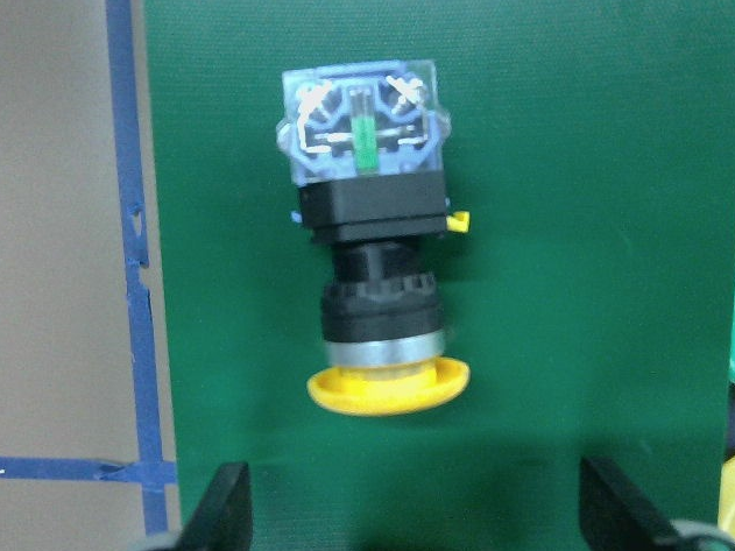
**Depth estimate for the point at (616,306), please. (in centimeters) Number only.**
14.0

**Depth estimate for the point at (18,66), please. (in centimeters) Number only.**
21.3

**Depth estimate for the point at (658,347), please. (in centimeters) Number only.**
14.0

**Depth estimate for the point at (394,42), please. (in centimeters) Number only.**
13.5

